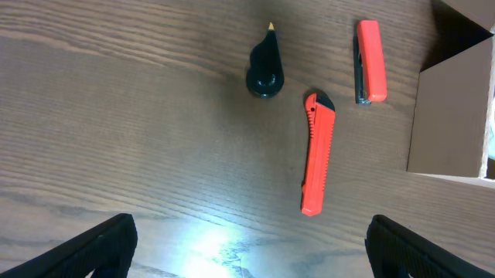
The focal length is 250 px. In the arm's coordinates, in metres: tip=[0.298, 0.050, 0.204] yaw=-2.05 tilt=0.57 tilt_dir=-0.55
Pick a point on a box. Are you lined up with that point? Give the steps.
Box: at (456, 85)
Spot straight below the gripper: (240, 185)
Offset right in the image ≈ 0.226 m
Offset up in the image ≈ 0.111 m
Image right, in the arm's axes = (cos(yaw), sin(yaw)) = (cos(-2.05), sin(-2.05)) = (-0.461, -0.887)
Image up, in the arm's axes = (-sin(yaw), cos(yaw)) = (0.887, -0.461)
Move = offset right × image right + offset up × image up = 0.226 × (-0.461, -0.887) + 0.111 × (0.887, -0.461) = (-0.006, -0.252) m
Target = tip + move = (0.298, 0.050) + (-0.006, -0.252) = (0.292, -0.202) m
Length of the move = √((-0.006)² + (-0.252)²) = 0.252 m
Lined up (within 0.02 m)? 0.252 ≥ 0.02, so no
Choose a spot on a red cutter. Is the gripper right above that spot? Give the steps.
Red cutter: at (319, 105)
Spot straight below the gripper: (240, 185)
Offset right in the image ≈ 0.094 m
Offset up in the image ≈ 0.099 m
Image right, in the arm's axes = (cos(yaw), sin(yaw)) = (cos(-2.05), sin(-2.05)) = (-0.461, -0.887)
Image up, in the arm's axes = (-sin(yaw), cos(yaw)) = (0.887, -0.461)
Move = offset right × image right + offset up × image up = 0.094 × (-0.461, -0.887) + 0.099 × (0.887, -0.461) = (0.044, -0.129) m
Target = tip + move = (0.298, 0.050) + (0.044, -0.129) = (0.342, -0.079) m
Length of the move = √(0.044² + (-0.129)²) = 0.136 m
Lined up (within 0.02 m)? 0.136 ≥ 0.02, so no
